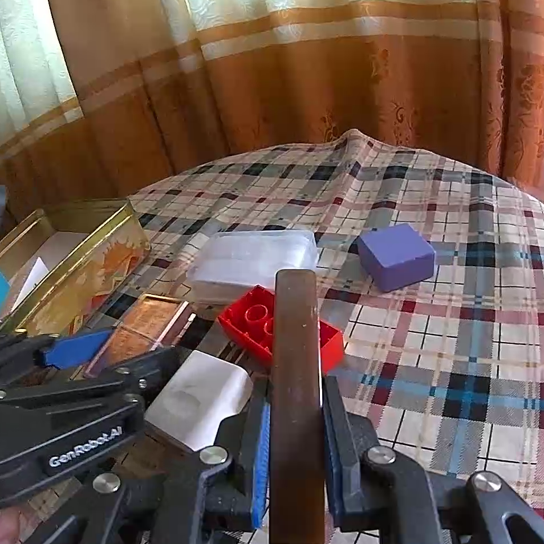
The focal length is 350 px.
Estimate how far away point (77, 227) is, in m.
0.340
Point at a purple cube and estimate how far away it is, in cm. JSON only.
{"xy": [397, 255], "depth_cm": 20.2}
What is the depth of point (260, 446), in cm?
8.3
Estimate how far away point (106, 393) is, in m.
0.133
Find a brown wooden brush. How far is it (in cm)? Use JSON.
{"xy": [295, 438], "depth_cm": 9.9}
